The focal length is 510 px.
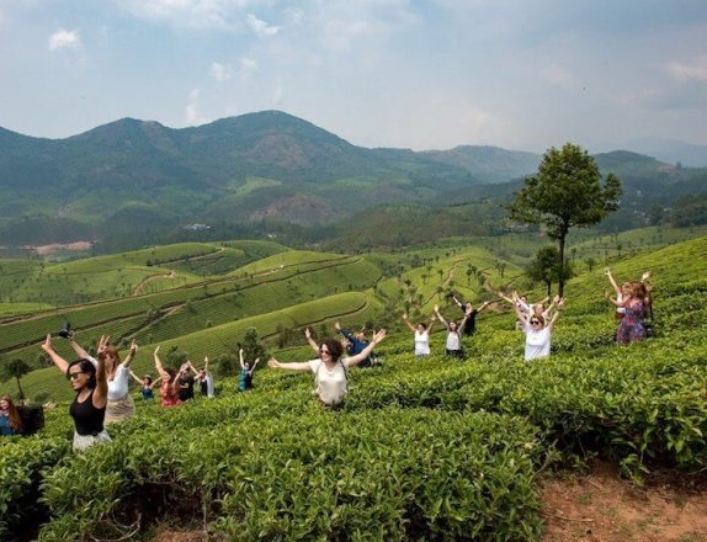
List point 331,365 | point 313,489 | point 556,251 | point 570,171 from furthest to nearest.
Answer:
1. point 556,251
2. point 570,171
3. point 331,365
4. point 313,489

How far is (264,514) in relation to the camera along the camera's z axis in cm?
552

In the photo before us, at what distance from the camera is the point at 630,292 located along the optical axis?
14812 millimetres

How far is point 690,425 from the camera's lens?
720 cm

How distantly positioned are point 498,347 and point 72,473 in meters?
16.7

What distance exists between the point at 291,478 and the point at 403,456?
4.69ft

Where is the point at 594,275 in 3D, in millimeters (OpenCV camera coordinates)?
(30183, 565, 64550)

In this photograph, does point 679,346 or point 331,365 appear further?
point 679,346

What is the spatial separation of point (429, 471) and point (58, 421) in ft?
57.9

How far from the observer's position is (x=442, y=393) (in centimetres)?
1065

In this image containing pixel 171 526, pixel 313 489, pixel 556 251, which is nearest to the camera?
pixel 313 489

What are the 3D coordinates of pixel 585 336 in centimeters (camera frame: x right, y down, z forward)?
(809, 230, 1793)

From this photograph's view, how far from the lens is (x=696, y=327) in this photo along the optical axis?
16400 mm

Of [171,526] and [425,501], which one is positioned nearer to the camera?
[425,501]

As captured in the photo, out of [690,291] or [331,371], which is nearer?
[331,371]

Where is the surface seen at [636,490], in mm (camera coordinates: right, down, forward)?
(4055, 3158, 7383)

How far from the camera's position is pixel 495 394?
954cm

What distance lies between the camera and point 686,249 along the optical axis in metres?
59.1

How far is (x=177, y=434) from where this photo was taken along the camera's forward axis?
30.2ft

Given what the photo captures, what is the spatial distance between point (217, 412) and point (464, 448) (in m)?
7.31

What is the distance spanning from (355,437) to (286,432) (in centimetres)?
115

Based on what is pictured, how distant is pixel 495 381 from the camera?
416 inches

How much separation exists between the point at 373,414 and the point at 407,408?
40.9 inches
